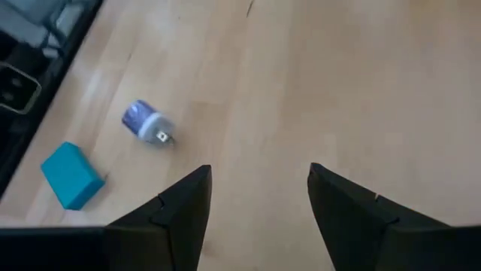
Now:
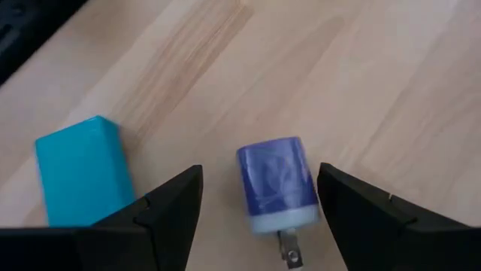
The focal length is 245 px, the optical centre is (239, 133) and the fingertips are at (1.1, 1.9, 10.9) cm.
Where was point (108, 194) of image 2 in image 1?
[84, 179]
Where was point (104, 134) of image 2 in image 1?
[72, 151]
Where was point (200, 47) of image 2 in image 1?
[103, 102]
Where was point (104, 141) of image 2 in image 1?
[73, 154]
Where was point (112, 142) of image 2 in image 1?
[77, 154]
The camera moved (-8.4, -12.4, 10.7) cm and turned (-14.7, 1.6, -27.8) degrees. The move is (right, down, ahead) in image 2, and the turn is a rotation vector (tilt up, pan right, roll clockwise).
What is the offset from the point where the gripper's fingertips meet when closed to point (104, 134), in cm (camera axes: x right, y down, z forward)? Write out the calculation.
Match in image 1: (72, 151)
Lens distortion: small
With the camera's turn undone = (72, 151) rotated by (14.7, -1.6, 27.8) degrees = (79, 1)
Disparity in y = 1 − 134 = -133 px
Pixels from centre = 1 − 133 = -132 px
Depth = (focal length × move down − pixels from centre × move ahead) / disparity = (245 × (-12.4) − (-132) × 10.7) / (-133) = (-3038 − (-1412.4)) / (-133) = -1625.6 / (-133) = 12.2 cm
Right of the camera = (x − centre x) × depth / focal length = (104 − 239) × 12.2 / 245 = -6.7 cm
Down from the camera = (y − centre y) × depth / focal length = (134 − 133) × 12.2 / 245 = 0.0 cm
From the fingertips = (right, down, depth) − fingertips = (-6.7, 0.0, 12.2) − (1.1, 1.9, 10.9) = (-7.8, -1.9, 1.3) cm
Between the fingers? no
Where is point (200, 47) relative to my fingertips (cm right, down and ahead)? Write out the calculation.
Match in image 1: (103, 102)
Lens distortion: small
With the camera's turn undone = (103, 102) rotated by (14.7, -1.6, 27.8) degrees = (129, -36)
Disparity in y = -36 − 47 = -83 px
Pixels from centre = -36 − 133 = -169 px
Depth = (focal length × move down − pixels from centre × move ahead) / disparity = (245 × (-12.4) − (-169) × 10.7) / (-83) = (-3038 − (-1808.3)) / (-83) = -1229.7 / (-83) = 14.8 cm
Right of the camera = (x − centre x) × depth / focal length = (200 − 239) × 14.8 / 245 = -2.4 cm
Down from the camera = (y − centre y) × depth / focal length = (47 − 133) × 14.8 / 245 = -5.2 cm
From the fingertips = (right, down, depth) − fingertips = (-2.4, -5.2, 14.8) − (1.1, 1.9, 10.9) = (-3.5, -7.1, 3.9) cm
Between the fingers? no
